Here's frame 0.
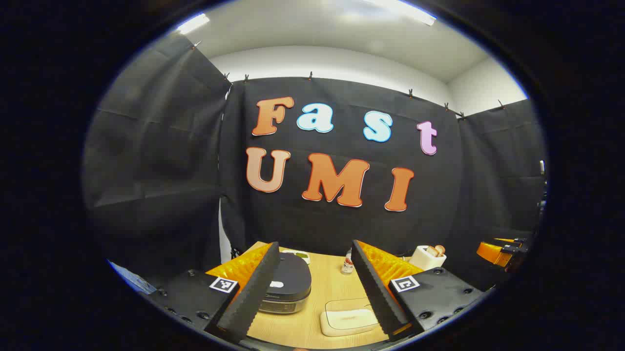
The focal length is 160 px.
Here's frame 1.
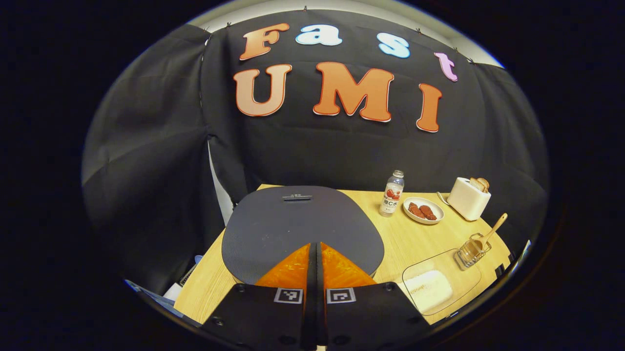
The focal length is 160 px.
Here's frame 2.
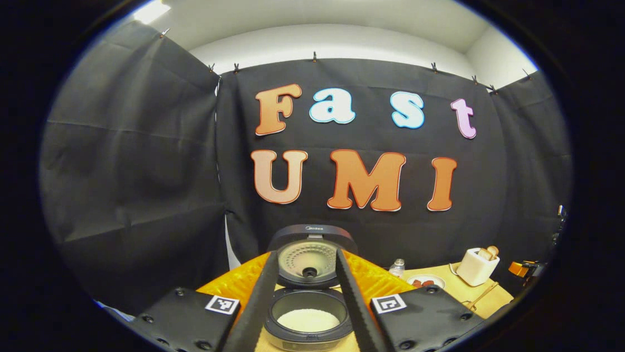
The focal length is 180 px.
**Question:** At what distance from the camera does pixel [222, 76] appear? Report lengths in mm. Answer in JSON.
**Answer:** {"result_mm": 988}

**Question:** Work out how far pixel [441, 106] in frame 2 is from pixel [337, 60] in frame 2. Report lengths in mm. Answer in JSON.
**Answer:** {"result_mm": 668}

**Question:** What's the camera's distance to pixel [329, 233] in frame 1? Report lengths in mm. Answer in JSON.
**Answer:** {"result_mm": 193}

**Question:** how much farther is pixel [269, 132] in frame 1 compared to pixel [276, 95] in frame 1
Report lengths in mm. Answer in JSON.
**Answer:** {"result_mm": 95}

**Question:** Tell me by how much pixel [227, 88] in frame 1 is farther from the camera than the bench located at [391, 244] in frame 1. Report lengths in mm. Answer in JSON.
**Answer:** {"result_mm": 248}

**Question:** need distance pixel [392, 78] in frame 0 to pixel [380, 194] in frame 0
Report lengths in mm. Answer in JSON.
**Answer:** {"result_mm": 927}

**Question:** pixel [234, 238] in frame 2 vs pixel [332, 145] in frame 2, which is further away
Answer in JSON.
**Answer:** {"result": "pixel [234, 238] in frame 2"}

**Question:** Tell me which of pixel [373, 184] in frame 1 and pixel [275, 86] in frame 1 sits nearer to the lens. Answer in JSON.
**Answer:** {"result": "pixel [275, 86] in frame 1"}

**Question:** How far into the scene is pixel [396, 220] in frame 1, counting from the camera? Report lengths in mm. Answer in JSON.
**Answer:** {"result_mm": 503}

